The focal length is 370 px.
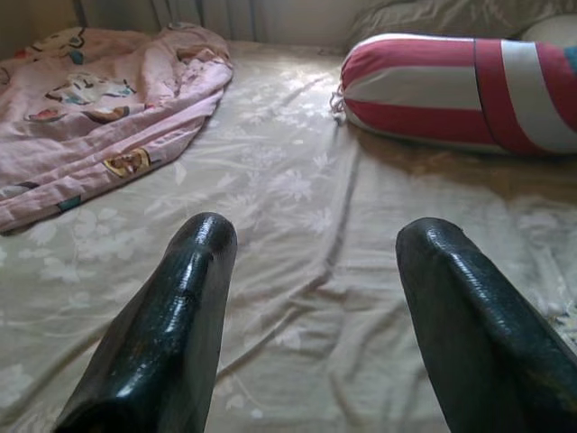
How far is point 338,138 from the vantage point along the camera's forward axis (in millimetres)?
770

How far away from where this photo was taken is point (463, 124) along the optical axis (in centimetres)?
66.8

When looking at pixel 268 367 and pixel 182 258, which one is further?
pixel 268 367

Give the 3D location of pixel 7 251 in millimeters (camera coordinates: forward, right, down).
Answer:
(470, -365, 45)

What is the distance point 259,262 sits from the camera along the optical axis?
0.479 metres

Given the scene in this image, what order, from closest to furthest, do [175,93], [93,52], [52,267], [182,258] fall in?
1. [182,258]
2. [52,267]
3. [175,93]
4. [93,52]

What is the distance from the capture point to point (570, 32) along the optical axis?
912 millimetres

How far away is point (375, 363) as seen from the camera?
1.217ft

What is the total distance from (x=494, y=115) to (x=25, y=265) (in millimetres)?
765

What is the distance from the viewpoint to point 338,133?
788mm

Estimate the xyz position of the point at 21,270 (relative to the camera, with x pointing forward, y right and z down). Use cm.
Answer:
(44.7, -33.1, 6.6)

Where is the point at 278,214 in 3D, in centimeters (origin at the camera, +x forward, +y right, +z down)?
(56.3, -1.5, -0.4)

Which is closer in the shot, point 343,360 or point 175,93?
point 343,360

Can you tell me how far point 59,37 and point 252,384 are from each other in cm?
127.0

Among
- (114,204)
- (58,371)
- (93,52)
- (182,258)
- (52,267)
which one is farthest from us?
(93,52)

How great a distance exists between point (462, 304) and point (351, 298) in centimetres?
37.9

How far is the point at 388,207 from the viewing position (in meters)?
0.586

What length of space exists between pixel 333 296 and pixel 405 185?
11.64 inches

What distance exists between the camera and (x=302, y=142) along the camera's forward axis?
2.459 ft

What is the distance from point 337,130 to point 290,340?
21.00 inches

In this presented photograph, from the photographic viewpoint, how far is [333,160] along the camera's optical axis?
2.286 feet

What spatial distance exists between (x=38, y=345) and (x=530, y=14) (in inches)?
53.80

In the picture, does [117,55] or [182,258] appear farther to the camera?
[117,55]
